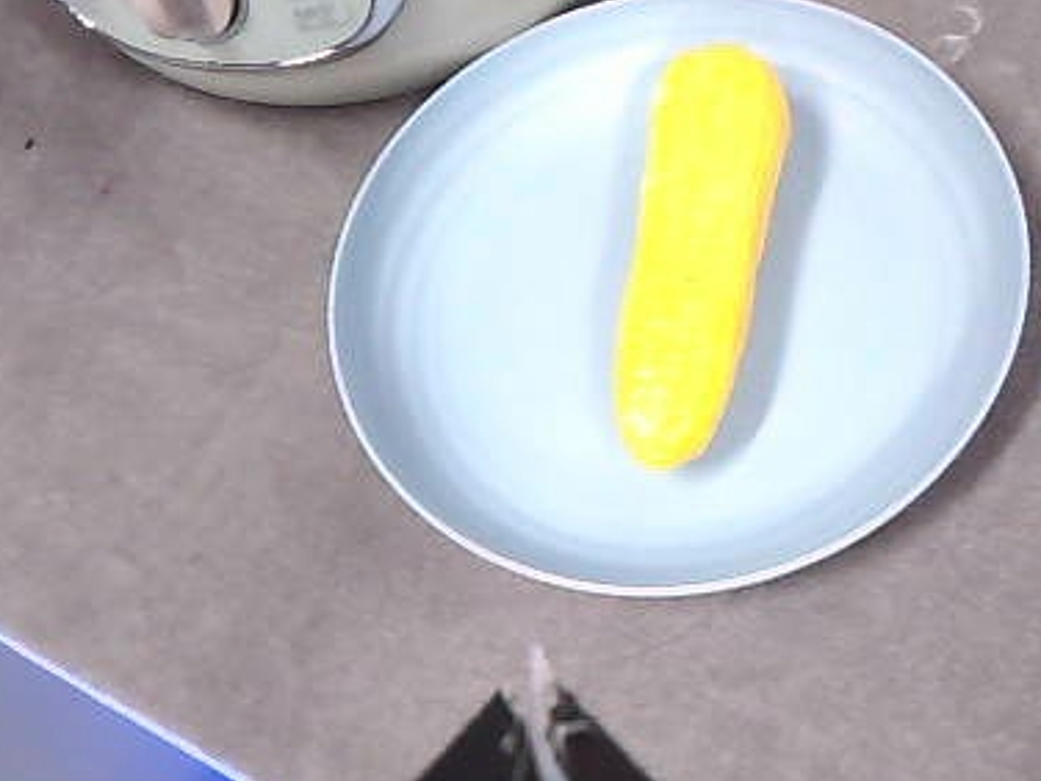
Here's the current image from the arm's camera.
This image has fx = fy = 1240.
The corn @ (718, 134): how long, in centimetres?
12.6 centimetres

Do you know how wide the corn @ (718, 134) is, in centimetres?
3.4 centimetres

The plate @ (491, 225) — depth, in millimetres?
401 millimetres

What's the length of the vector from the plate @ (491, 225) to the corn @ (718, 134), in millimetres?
83 millimetres

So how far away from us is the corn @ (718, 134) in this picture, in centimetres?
35.3 centimetres

